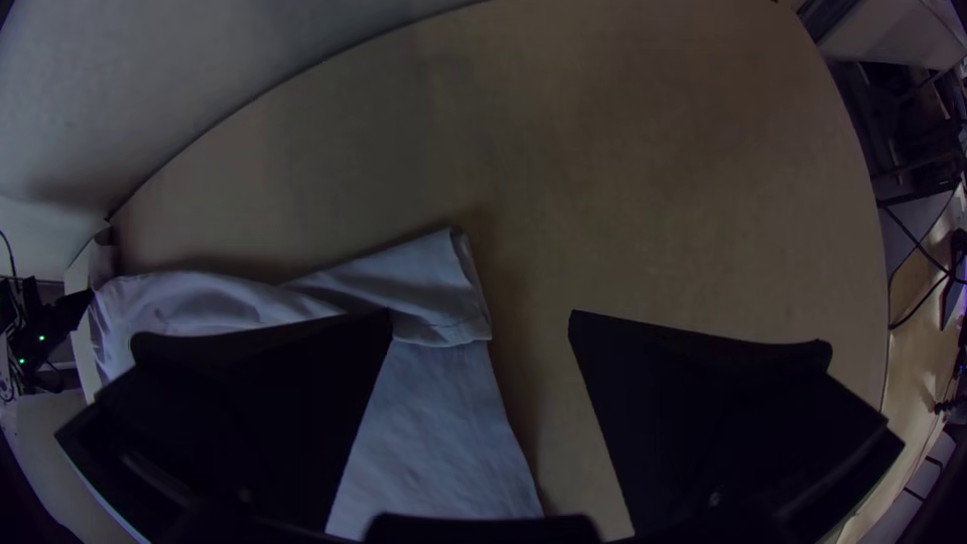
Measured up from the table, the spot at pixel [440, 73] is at 0 mm.
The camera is 172 mm above the table.
